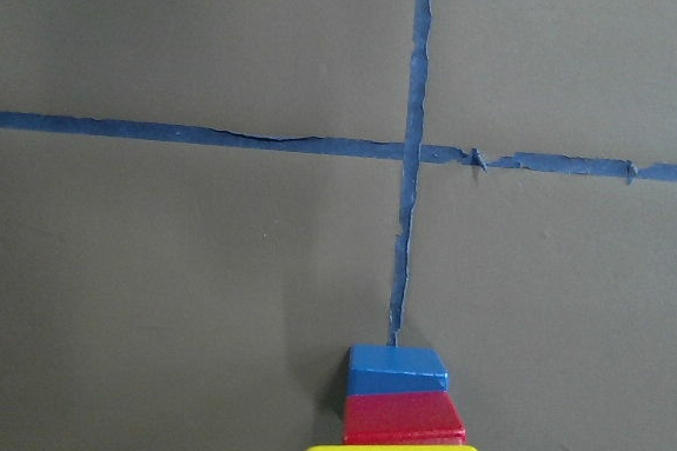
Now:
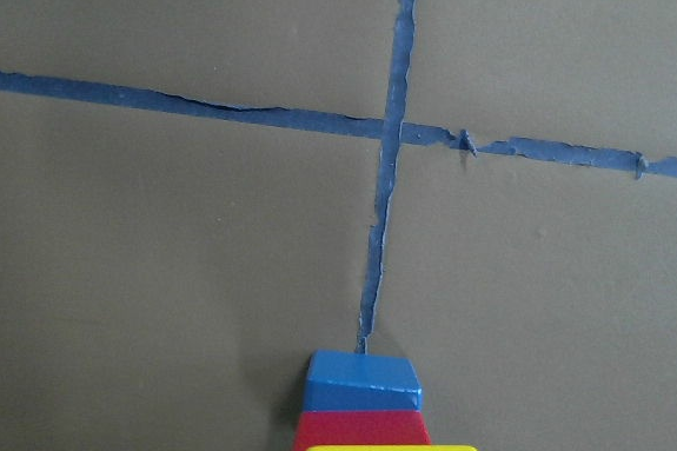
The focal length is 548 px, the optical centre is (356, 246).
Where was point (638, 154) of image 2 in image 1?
[629, 162]
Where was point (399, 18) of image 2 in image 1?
[414, 54]
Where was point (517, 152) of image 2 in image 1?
[522, 165]
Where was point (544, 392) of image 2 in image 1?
[554, 374]
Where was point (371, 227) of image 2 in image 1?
[397, 236]
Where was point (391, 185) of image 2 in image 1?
[413, 199]
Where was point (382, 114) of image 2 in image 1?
[402, 138]
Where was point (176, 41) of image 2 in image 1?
[222, 84]
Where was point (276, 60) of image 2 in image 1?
[309, 96]
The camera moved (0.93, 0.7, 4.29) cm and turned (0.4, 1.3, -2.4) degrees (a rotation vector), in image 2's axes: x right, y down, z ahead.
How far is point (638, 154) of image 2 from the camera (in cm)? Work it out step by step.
Match in image 1: (629, 162)
Lens distortion: small
With the camera's turn undone = (629, 162) rotated by (-0.4, -1.3, 2.4) degrees = (617, 178)
Shift in y = 178 - 154 = 24 px
Pixels from centre = 178 - 246 = -68 px
Depth = (focal length * move down - pixels from centre * move ahead) / shift = (548 * 0.7 - (-68) * 4.29) / 24 = (383.6 - (-291.72)) / 24 = 675.32 / 24 = 28.1 cm
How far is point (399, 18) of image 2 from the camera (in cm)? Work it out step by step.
Match in image 1: (414, 54)
Lens distortion: small
With the camera's turn undone = (414, 54) rotated by (-0.4, -1.3, 2.4) degrees = (409, 61)
Shift in y = 61 - 18 = 43 px
Pixels from centre = 61 - 246 = -185 px
Depth = (focal length * move down - pixels from centre * move ahead) / shift = (548 * 0.7 - (-185) * 4.29) / 43 = (383.6 - (-793.65)) / 43 = 1177.25 / 43 = 27.4 cm
